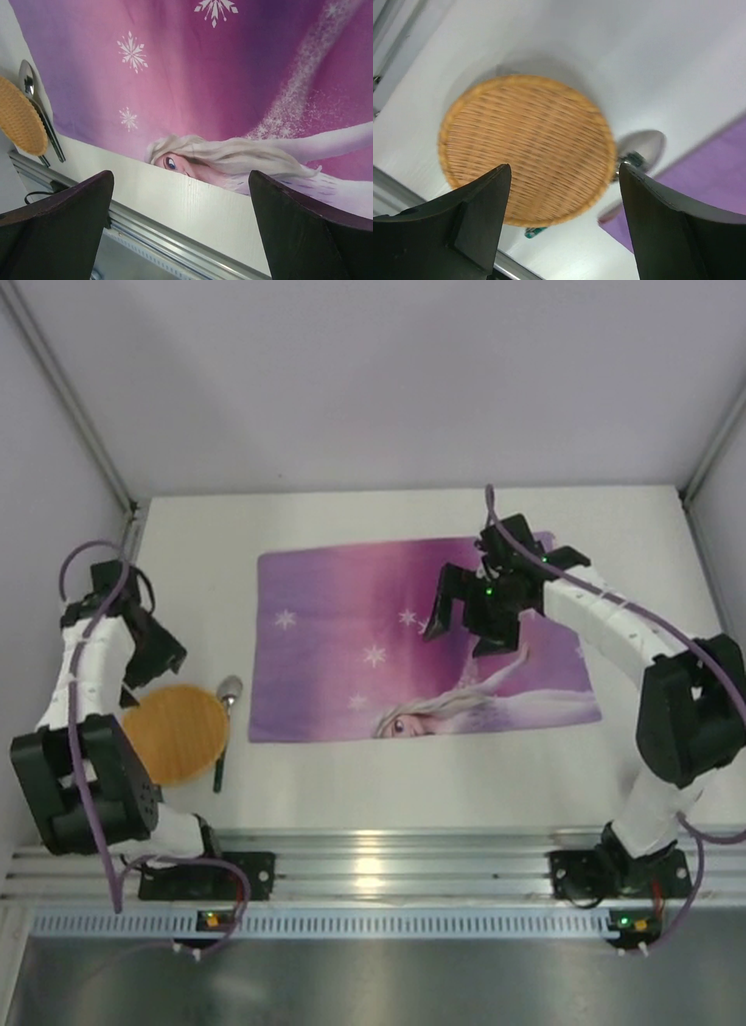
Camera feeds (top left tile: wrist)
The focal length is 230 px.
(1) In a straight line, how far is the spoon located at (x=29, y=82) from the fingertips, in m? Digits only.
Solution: 0.384
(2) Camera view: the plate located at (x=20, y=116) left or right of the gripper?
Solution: left
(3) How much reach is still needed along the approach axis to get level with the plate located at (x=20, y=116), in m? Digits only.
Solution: 0.247
